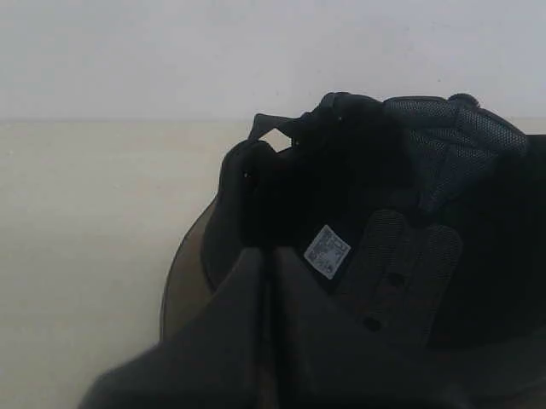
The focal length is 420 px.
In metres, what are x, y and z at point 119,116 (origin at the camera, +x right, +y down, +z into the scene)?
(-0.233, -0.107, 0.649)

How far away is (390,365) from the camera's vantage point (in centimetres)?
6.1

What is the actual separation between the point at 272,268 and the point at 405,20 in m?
0.587

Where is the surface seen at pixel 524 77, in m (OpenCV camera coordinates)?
(0.398, -0.170, 0.668)

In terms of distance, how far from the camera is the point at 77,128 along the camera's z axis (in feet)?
2.059

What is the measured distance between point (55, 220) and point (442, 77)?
1.879 ft

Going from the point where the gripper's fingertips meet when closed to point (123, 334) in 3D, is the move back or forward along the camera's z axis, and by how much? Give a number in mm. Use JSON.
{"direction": "forward", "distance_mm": 198}

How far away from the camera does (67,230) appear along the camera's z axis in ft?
1.383

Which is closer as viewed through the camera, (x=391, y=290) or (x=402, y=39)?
(x=391, y=290)

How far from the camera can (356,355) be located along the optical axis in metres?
0.064

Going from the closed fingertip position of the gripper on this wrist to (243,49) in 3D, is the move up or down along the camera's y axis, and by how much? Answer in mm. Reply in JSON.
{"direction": "up", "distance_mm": 228}

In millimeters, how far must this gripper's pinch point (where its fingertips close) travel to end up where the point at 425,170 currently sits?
253

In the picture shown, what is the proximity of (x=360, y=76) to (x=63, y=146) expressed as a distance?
440 mm

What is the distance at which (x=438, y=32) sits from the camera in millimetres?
614

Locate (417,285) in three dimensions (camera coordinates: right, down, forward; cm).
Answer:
(11.1, 7.6, 32.1)

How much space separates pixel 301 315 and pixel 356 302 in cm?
25.0

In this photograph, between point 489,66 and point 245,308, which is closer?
point 245,308

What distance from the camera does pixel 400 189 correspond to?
0.354 metres

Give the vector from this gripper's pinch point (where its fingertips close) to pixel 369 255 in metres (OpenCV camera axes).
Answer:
(0.079, 0.025, 0.226)

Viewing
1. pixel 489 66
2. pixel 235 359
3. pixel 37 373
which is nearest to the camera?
pixel 235 359

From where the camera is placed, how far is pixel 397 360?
0.207ft

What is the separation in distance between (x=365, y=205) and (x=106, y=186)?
30.5cm

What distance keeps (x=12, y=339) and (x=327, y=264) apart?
9.57 inches

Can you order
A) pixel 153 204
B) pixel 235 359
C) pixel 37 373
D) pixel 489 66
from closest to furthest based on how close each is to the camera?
pixel 235 359
pixel 37 373
pixel 153 204
pixel 489 66

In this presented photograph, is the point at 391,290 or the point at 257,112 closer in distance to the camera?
the point at 391,290

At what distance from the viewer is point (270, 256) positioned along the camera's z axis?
0.372ft

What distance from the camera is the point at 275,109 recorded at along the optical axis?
0.667 m
